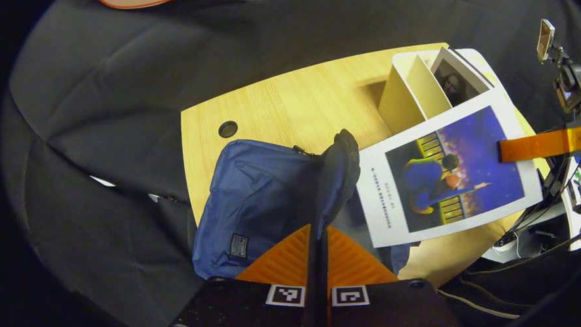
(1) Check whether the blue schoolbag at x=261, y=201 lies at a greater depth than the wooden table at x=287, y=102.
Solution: No.
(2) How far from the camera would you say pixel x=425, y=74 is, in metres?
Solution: 0.377
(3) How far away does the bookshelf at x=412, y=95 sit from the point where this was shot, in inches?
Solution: 13.6
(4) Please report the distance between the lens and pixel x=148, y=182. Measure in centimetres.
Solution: 66.1
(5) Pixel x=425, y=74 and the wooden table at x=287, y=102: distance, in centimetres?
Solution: 38.3
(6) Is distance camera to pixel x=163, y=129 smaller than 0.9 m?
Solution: Yes.
